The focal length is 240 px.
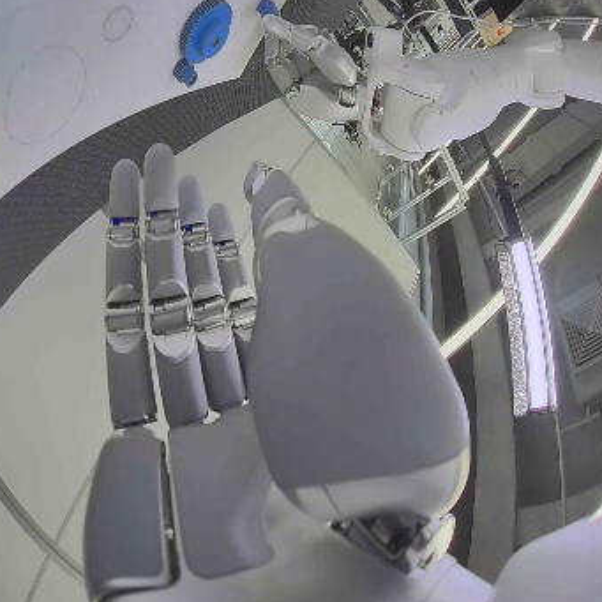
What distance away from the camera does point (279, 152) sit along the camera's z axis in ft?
3.938

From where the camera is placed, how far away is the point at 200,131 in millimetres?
368

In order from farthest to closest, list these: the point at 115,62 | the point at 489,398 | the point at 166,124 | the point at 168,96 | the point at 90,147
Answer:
the point at 489,398
the point at 166,124
the point at 168,96
the point at 90,147
the point at 115,62

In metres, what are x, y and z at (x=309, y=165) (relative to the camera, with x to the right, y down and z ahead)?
(0.053, -0.602, 1.233)

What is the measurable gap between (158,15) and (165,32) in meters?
0.023

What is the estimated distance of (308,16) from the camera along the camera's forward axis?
0.997ft

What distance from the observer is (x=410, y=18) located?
17.74 inches

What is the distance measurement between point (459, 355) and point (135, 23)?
2886 mm

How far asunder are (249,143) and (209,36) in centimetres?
106.4

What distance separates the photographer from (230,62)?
0.255 m

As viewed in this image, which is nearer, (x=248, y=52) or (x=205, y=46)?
(x=205, y=46)

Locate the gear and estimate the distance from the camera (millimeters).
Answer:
[203,22], 141 millimeters

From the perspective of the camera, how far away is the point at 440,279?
2500 millimetres

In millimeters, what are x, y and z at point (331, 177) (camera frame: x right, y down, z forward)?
(171, -544, 1241)

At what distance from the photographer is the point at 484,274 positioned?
2090mm

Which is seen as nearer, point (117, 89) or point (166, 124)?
point (117, 89)

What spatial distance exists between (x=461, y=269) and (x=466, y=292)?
24.3cm

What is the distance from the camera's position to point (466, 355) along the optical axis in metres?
2.200
